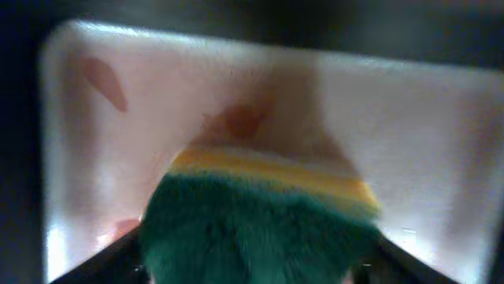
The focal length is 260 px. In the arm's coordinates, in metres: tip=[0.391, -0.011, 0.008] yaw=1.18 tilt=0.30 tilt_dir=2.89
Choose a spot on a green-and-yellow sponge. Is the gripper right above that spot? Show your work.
Green-and-yellow sponge: pixel (256, 219)
Spot straight below the gripper: (250, 233)
Offset right in the image ≈ 0.003 m
Offset up in the image ≈ 0.016 m
Image right, in the arm's axes = (cos(yaw), sin(yaw)) = (cos(1.18), sin(1.18)) = (0.381, 0.925)
Image up, in the arm's axes = (-sin(yaw), cos(yaw)) = (-0.925, 0.381)
Move = offset right × image right + offset up × image up = 0.003 × (0.381, 0.925) + 0.016 × (-0.925, 0.381) = (-0.014, 0.009) m
Goal = tip + move = (0.391, -0.011) + (-0.014, 0.009) = (0.377, -0.002) m
Length of the move = √((-0.014)² + 0.009²) = 0.017 m
Lined up (within 0.02 m)? 0.017 < 0.02, so yes
